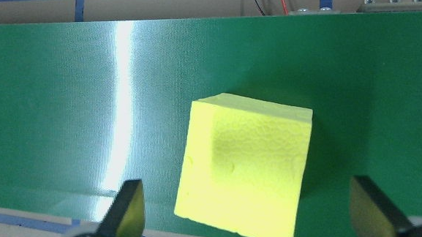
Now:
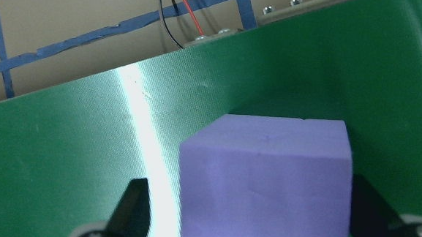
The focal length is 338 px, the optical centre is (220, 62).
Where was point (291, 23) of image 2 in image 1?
[392, 16]
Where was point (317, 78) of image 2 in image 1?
[401, 65]
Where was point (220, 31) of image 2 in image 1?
[299, 11]
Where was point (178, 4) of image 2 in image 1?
out of view
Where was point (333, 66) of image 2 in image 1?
[417, 58]
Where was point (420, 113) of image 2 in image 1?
out of view
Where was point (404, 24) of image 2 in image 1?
out of view
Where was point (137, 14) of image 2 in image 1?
out of view
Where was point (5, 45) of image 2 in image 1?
out of view
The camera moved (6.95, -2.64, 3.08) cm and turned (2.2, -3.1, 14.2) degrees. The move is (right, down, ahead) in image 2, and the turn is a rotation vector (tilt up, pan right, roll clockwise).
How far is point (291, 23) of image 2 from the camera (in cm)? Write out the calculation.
In image 1: (392, 16)
Lens distortion: small
Corrected for the turn = (392, 16) rotated by (-2.2, 3.1, -14.2) degrees = (399, -16)
Disparity in x = 399 - 291 = 108 px
Pixels from centre = 399 - 220 = 179 px
Depth = (focal length · move right - pixels from centre · move ahead) / disparity = (338 · 6.95 - 179 · 3.08) / 108 = (2349.1 - 551.32) / 108 = 1797.78 / 108 = 16.6 cm
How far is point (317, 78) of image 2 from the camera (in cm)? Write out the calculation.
In image 1: (401, 65)
Lens distortion: small
Corrected for the turn = (401, 65) rotated by (-2.2, 3.1, -14.2) degrees = (421, 30)
Disparity in x = 421 - 317 = 104 px
Pixels from centre = 421 - 220 = 201 px
Depth = (focal length · move right - pixels from centre · move ahead) / disparity = (338 · 6.95 - 201 · 3.08) / 104 = (2349.1 - 619.08) / 104 = 1730.02 / 104 = 16.6 cm
